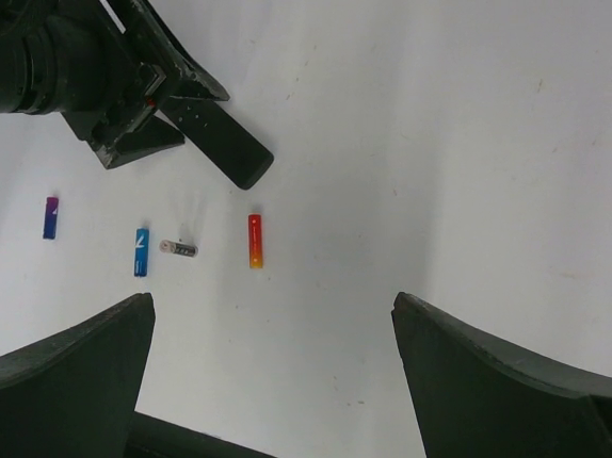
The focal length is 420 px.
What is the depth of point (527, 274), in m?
0.268
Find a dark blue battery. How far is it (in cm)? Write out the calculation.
Position in the image: (141, 234)
Edges: (140, 276), (143, 228)
Size in pixels = √((143 - 140)² + (276 - 228)²) = 48 px
True size ≈ 4.3 cm
Depth = focal length × true size / size in pixels = 420 × 4.3 / 48 = 37.6 cm
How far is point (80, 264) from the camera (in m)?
0.405
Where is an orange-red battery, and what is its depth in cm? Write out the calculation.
Position in the image: (255, 218)
Edges: (255, 214), (256, 268)
Size in pixels = √((256 - 255)² + (268 - 214)²) = 54 px
True size ≈ 4.3 cm
Depth = focal length × true size / size in pixels = 420 × 4.3 / 54 = 33.4 cm
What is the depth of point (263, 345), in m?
0.329
